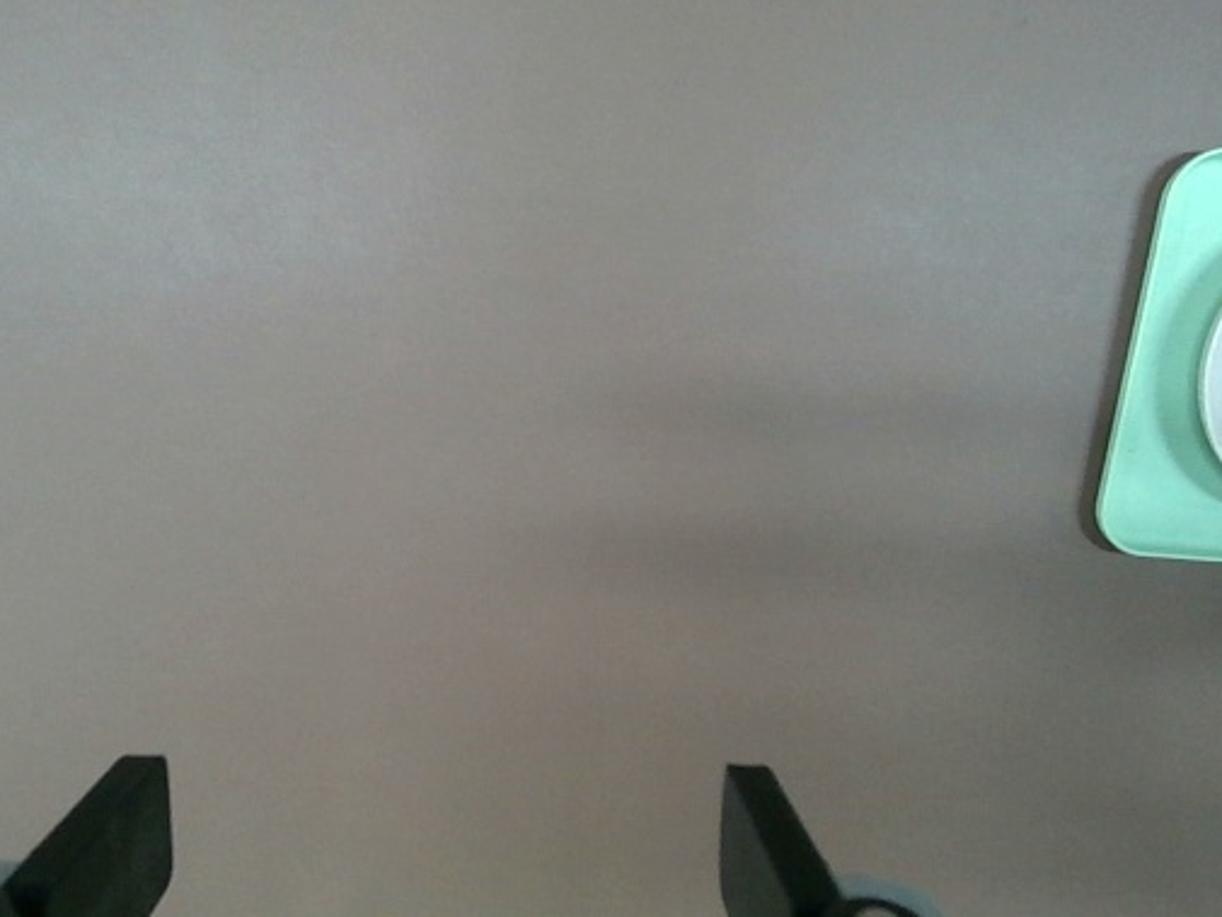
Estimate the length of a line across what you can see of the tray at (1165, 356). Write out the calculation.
True size ≈ 26.0 cm
Edge pixels: (1184, 165), (1184, 557)
Size in pixels = 557 − 165 = 392 px
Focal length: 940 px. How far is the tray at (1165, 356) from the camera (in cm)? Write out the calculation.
Depth = focal length × true size / size in pixels = 940 × 26.0 / 392 = 62.3 cm
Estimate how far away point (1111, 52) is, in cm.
58.2
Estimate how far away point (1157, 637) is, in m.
0.654
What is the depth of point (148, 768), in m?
0.143
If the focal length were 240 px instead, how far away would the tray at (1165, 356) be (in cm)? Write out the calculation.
Depth = focal length × true size / size in pixels = 240 × 26.0 / 392 = 15.9 cm
